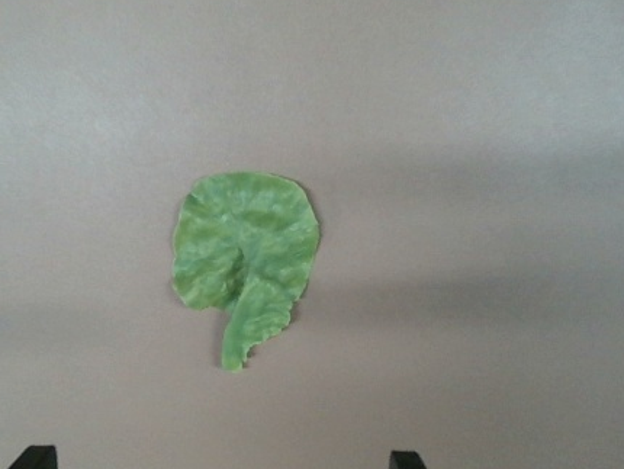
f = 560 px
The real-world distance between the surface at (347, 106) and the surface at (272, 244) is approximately 110 millimeters.
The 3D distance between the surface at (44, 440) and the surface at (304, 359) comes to 219 millimeters.
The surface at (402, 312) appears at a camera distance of 425 millimeters.
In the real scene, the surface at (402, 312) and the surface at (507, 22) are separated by 212 millimeters, point to point.
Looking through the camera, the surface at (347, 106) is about 400 millimeters away.
